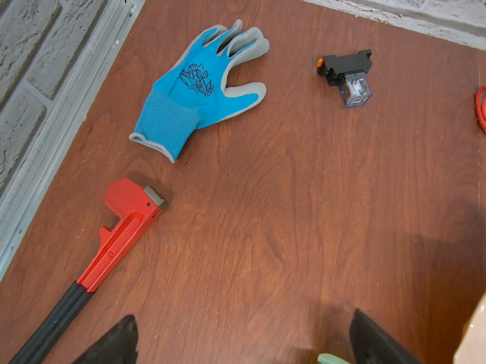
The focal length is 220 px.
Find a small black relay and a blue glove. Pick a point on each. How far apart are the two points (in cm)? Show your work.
Small black relay: at (343, 71), depth ≈ 29.7 cm
Blue glove: at (189, 102), depth ≈ 28.3 cm
Offset in the image plane ≈ 21.3 cm
Depth offset = 29.7 − 28.3 = 1.4 cm
Straight-line distance = √(offset in the image plane² + depth offset²) = √(21.3² + 1.4²) = 21.3 cm
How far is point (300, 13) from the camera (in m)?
0.352
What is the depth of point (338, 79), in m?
0.306
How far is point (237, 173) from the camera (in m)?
0.274
